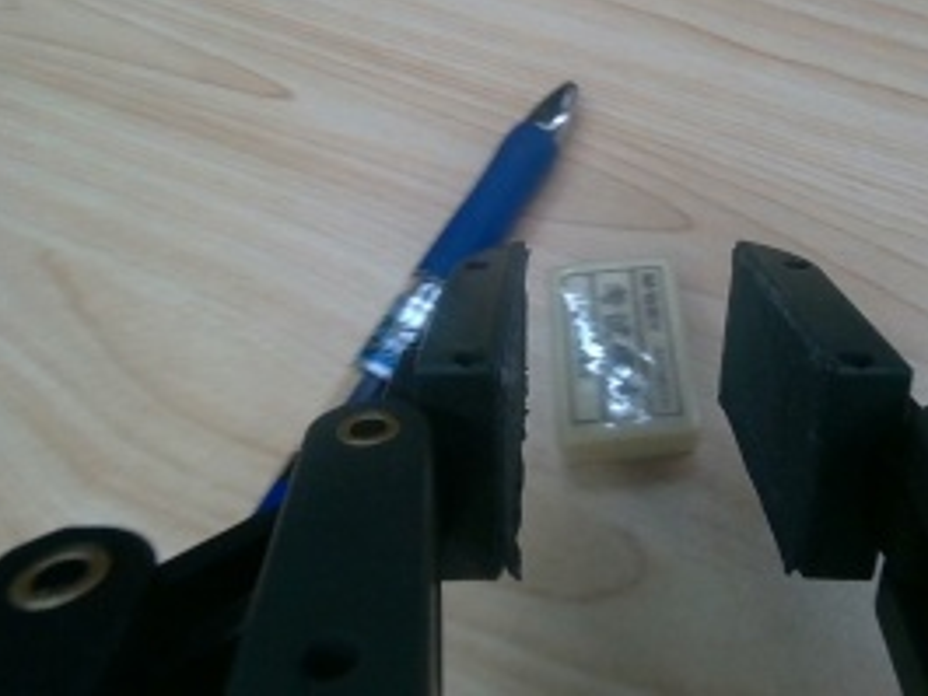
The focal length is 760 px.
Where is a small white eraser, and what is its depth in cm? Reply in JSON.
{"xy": [618, 365], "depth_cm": 12.5}
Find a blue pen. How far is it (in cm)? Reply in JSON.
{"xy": [488, 218], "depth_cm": 14.6}
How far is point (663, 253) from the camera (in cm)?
14.8
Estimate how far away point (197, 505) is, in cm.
13.2
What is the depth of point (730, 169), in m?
0.156
